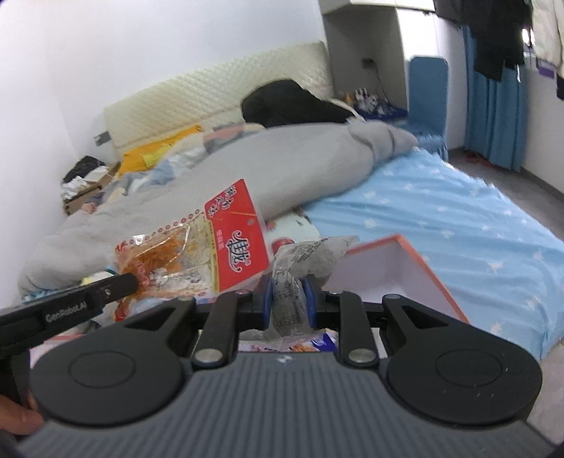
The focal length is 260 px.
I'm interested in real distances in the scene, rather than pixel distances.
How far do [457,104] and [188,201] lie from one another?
7.344 feet

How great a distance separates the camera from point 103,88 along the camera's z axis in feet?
5.139

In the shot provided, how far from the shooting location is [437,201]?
659mm

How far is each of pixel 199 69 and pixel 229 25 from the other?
426mm

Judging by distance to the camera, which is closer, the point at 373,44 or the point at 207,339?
the point at 207,339

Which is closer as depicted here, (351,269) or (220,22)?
(351,269)

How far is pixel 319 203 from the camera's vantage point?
2.512 feet

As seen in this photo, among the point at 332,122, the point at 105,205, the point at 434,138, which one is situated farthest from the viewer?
the point at 434,138

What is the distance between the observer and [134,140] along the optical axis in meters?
1.750

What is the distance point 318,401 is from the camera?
0.137 feet

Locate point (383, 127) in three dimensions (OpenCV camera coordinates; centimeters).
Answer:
(35.4, -32.7, 86.5)

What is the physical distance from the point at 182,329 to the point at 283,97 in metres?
1.238

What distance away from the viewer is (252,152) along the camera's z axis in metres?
0.905

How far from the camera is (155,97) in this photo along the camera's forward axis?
1654 mm

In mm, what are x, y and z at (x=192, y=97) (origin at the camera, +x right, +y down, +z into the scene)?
(-702, -897, 1724)

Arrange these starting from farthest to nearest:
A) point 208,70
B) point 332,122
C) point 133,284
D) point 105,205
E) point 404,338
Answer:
1. point 208,70
2. point 332,122
3. point 105,205
4. point 133,284
5. point 404,338

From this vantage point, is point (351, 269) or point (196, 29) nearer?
point (351, 269)

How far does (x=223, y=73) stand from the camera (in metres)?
1.696

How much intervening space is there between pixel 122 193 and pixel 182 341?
4.237 feet

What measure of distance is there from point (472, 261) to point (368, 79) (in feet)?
6.405

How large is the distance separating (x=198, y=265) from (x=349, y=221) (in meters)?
0.522

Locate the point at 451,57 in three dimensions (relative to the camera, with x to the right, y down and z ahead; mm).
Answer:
(1347, -1305, 1512)

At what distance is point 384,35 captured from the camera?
1516mm
